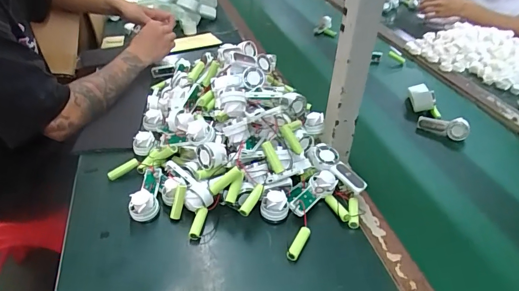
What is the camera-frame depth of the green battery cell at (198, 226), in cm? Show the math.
Opposite edges: (203, 207), (193, 240)
Real size parallel to the image plane ≈ 4.8 cm
Size in pixels = sqrt((203 - 193)^2 + (240 - 207)^2) = 34 px
Focal length ≈ 380 px
Depth = focal length * real size / size in pixels = 380 * 4.8 / 34 = 53.6 cm
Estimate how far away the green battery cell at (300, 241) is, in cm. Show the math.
Opposite edges: (307, 227), (289, 260)
Real size parallel to the image plane ≈ 5.1 cm
Size in pixels = sqrt((307 - 289)^2 + (260 - 227)^2) = 38 px
Depth = focal length * real size / size in pixels = 380 * 5.1 / 38 = 51.0 cm
